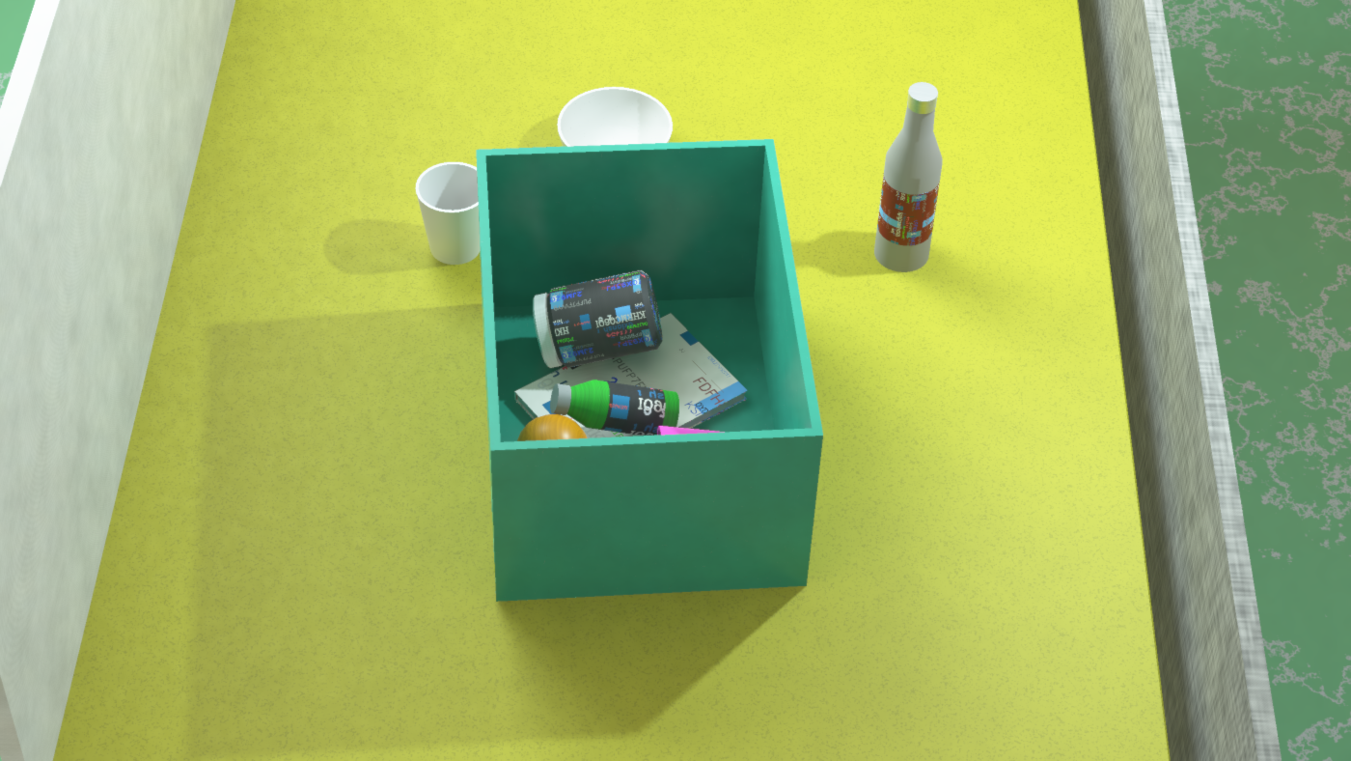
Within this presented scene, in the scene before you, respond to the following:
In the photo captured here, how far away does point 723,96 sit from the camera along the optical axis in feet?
9.53

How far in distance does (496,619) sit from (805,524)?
0.31m

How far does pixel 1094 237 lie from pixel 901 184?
268 mm

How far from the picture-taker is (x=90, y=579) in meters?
2.37

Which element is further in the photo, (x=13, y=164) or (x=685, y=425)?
(x=685, y=425)

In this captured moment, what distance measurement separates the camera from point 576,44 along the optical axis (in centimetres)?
296.0

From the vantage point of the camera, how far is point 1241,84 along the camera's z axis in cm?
405.0

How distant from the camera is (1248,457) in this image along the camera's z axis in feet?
11.50

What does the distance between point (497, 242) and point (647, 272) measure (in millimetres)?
166

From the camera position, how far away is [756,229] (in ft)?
8.55

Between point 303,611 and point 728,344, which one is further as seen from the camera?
point 728,344

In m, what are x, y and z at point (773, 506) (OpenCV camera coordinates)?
(0.091, 0.117, 2.327)

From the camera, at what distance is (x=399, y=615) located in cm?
238.1

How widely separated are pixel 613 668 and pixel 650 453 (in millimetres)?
226

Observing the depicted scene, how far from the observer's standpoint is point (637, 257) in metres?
2.62

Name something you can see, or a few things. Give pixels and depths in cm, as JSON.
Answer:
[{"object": "jar", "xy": [597, 320], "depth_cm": 252.7}, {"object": "cup", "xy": [451, 211], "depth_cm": 263.2}]

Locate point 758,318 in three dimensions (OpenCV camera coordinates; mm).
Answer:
(88, -66, 2643)
